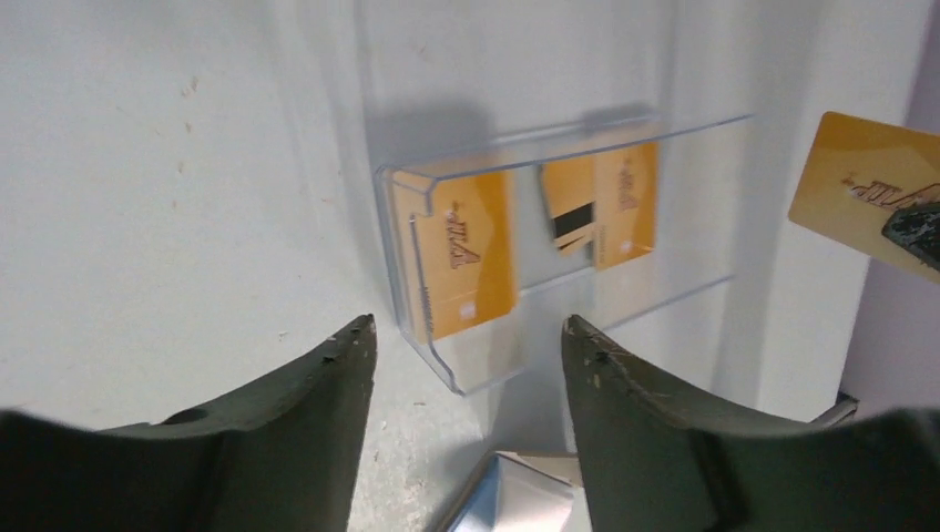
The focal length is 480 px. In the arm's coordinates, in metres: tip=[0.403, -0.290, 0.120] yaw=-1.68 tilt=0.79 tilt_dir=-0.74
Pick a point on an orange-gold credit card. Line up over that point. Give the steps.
Orange-gold credit card: pixel (872, 161)
Spot straight below the gripper: (366, 260)
Error right in the picture ≈ 0.169 m
Error up in the picture ≈ 0.048 m
Picture right, in the arm's axes = (cos(yaw), sin(yaw)) = (cos(-1.68), sin(-1.68)) = (-0.109, -0.994)
Picture up, in the arm's axes = (-sin(yaw), cos(yaw)) = (0.994, -0.109)
Move = error right × picture right + error up × picture up = 0.169 × (-0.109, -0.994) + 0.048 × (0.994, -0.109) = (0.029, -0.173) m
Target = tip + move = (0.403, -0.290) + (0.029, -0.173) = (0.432, -0.463) m
Length of the move = √(0.029² + (-0.173)²) = 0.175 m
Lined up to begin with (within 0.02 m)? 0.175 ≥ 0.02, so no
